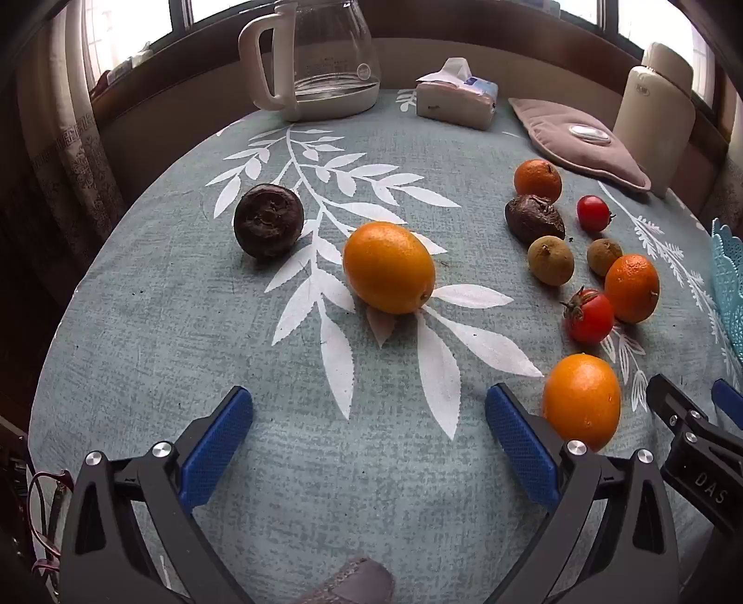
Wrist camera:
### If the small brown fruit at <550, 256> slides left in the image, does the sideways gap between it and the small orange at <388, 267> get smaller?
Yes

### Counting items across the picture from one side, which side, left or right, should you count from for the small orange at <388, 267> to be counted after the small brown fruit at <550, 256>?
Right

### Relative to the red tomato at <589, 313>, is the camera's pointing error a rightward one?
No

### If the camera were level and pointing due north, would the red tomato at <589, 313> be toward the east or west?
East

